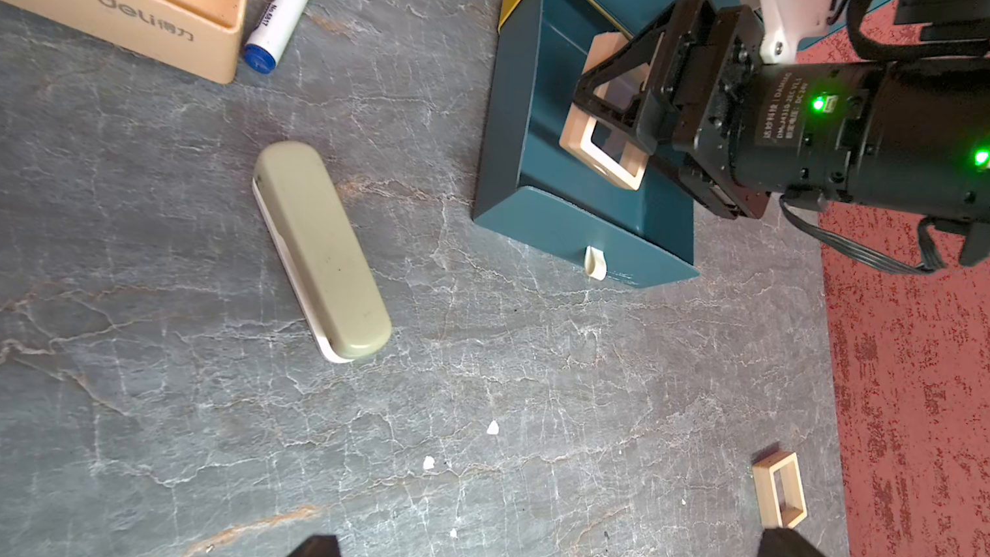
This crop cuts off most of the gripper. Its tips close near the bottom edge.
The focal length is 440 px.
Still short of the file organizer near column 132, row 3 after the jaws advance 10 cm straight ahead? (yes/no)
Yes
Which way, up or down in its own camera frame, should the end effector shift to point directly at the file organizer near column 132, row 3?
Move the hand up.
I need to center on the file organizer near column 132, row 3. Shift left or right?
For the file organizer near column 132, row 3, it's left.
